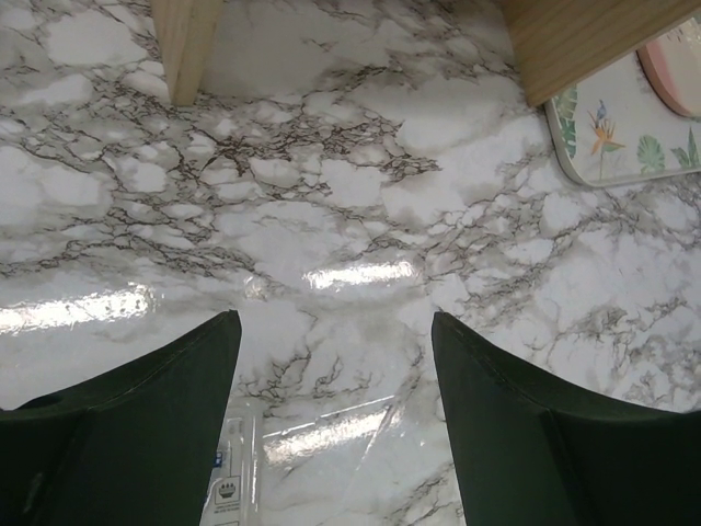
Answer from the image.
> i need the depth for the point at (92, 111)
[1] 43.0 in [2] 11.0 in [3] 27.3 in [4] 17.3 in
[2] 11.0 in
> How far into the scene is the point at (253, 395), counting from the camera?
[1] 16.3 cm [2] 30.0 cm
[2] 30.0 cm
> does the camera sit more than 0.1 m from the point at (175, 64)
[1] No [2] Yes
[2] Yes
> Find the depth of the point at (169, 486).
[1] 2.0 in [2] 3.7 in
[2] 3.7 in
